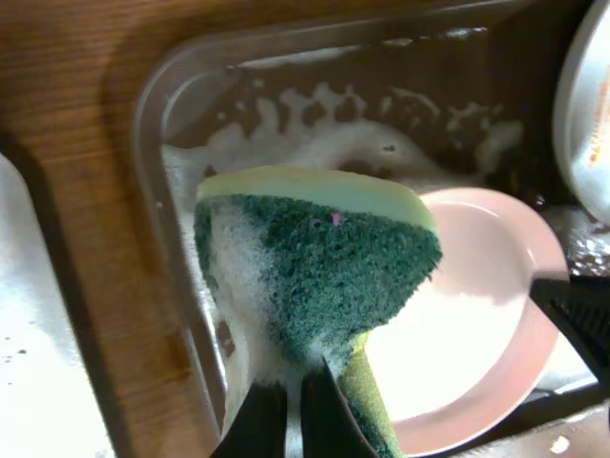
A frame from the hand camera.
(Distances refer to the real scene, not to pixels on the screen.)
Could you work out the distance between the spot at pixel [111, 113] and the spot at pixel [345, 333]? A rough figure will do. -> 17 centimeters.
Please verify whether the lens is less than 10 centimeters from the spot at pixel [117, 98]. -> No.
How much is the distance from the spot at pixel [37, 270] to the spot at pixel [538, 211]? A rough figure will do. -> 30 centimeters.
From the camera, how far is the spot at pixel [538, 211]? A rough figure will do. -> 27 centimeters.
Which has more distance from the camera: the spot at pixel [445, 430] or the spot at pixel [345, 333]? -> The spot at pixel [445, 430].
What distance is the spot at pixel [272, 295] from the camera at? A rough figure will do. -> 8 centimeters.
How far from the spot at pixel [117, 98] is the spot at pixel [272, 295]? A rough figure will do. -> 16 centimeters.
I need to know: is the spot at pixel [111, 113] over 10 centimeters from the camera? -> Yes.
